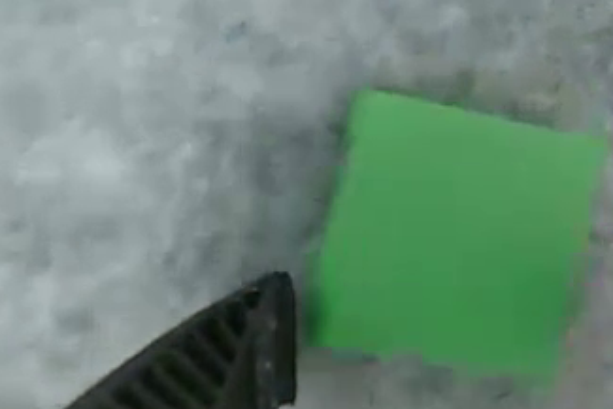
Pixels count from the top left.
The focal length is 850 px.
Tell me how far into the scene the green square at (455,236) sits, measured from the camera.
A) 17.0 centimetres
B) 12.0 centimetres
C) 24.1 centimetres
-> B
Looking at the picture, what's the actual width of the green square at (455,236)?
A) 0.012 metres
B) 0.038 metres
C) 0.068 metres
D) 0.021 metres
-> B
